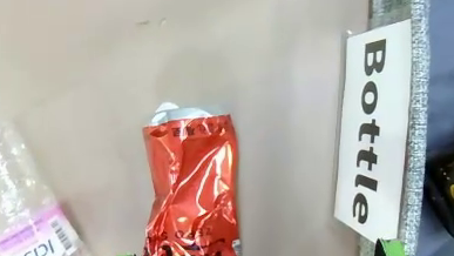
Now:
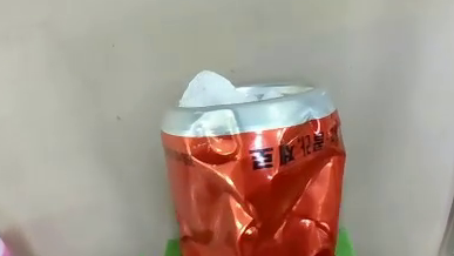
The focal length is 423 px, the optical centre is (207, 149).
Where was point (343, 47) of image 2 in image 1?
[246, 88]
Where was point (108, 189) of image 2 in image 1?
[120, 172]
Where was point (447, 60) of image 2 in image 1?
[313, 91]
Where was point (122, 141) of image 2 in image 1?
[129, 144]
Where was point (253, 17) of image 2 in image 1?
[197, 74]
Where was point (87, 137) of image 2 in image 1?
[110, 142]
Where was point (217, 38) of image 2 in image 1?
[178, 86]
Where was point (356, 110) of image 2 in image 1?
[256, 124]
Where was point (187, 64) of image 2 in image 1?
[163, 100]
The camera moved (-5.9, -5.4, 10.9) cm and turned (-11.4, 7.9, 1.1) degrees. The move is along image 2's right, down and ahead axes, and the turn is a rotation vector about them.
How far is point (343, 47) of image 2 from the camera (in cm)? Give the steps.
In image 1: (246, 88)
Lens distortion: too large to triangulate
Depth ≈ 13.9 cm
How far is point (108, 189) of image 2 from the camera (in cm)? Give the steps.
In image 1: (120, 172)
Lens distortion: small
Without the rotation = (120, 172) rotated by (11.4, -7.9, -1.1) degrees = (55, 89)
Disparity in y = 89 - 189 = -100 px
Pixels from centre = 89 - 149 = -60 px
Depth = (focal length × move down - pixels from centre × move ahead) / disparity = (423 × (-5.4) - (-60) × 10.9) / (-100) = (-2284.2 - (-654)) / (-100) = -1630.2 / (-100) = 16.3 cm
